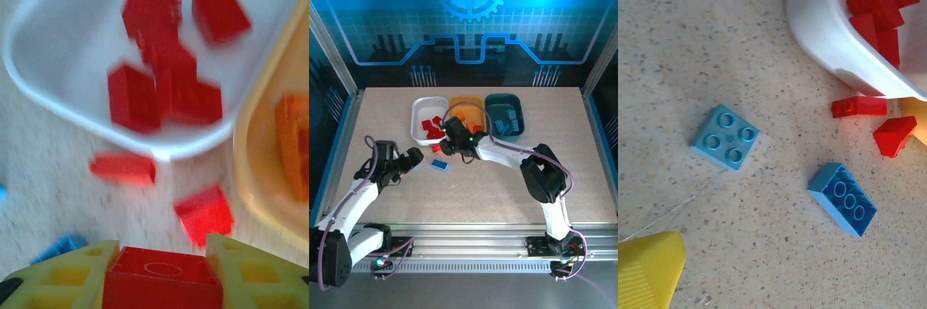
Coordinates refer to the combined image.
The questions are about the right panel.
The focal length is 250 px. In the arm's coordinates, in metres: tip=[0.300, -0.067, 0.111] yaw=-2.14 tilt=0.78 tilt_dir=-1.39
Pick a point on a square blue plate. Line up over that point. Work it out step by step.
Square blue plate: at (725, 136)
Where the gripper would land: (723, 206)
Offset right in the picture ≈ -0.005 m
Offset up in the picture ≈ 0.047 m
Picture right, in the arm's axes = (cos(yaw), sin(yaw)) = (cos(-2.14), sin(-2.14)) = (-0.539, -0.842)
Picture up, in the arm's axes = (-sin(yaw), cos(yaw)) = (0.842, -0.539)
Move = offset right × picture right + offset up × picture up = -0.005 × (-0.539, -0.842) + 0.047 × (0.842, -0.539) = (0.042, -0.021) m
New position = tip + move = (0.300, -0.067) + (0.042, -0.021) = (0.342, -0.088) m
Length of the move = √(0.042² + (-0.021)²) = 0.047 m
Lined up to begin with (within 0.02 m)? 0.047 ≥ 0.02, so no
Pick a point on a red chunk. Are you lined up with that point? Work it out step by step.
Red chunk: at (895, 135)
Where the gripper would land: (723, 206)
Offset right in the picture ≈ 0.156 m
Offset up in the picture ≈ 0.057 m
Picture right, in the arm's axes = (cos(yaw), sin(yaw)) = (cos(-2.14), sin(-2.14)) = (-0.539, -0.842)
Picture up, in the arm's axes = (-sin(yaw), cos(yaw)) = (0.842, -0.539)
Move = offset right × picture right + offset up × picture up = 0.156 × (-0.539, -0.842) + 0.057 × (0.842, -0.539) = (-0.036, -0.162) m
New position = tip + move = (0.300, -0.067) + (-0.036, -0.162) = (0.264, -0.229) m
Length of the move = √((-0.036)² + (-0.162)²) = 0.166 m
Lined up (within 0.02 m)? 0.166 ≥ 0.02, so no
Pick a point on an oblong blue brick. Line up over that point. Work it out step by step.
Oblong blue brick: at (842, 199)
Where the gripper would land: (723, 206)
Offset right in the picture ≈ 0.093 m
Offset up in the picture ≈ 0.000 m
Picture right, in the arm's axes = (cos(yaw), sin(yaw)) = (cos(-2.14), sin(-2.14)) = (-0.539, -0.842)
Picture up, in the arm's axes = (-sin(yaw), cos(yaw)) = (0.842, -0.539)
Move = offset right × picture right + offset up × picture up = 0.093 × (-0.539, -0.842) + 0.000 × (0.842, -0.539) = (-0.050, -0.078) m
New position = tip + move = (0.300, -0.067) + (-0.050, -0.078) = (0.250, -0.145) m
Length of the move = √((-0.050)² + (-0.078)²) = 0.093 m
Lined up to begin with (within 0.02 m)? 0.093 ≥ 0.02, so no
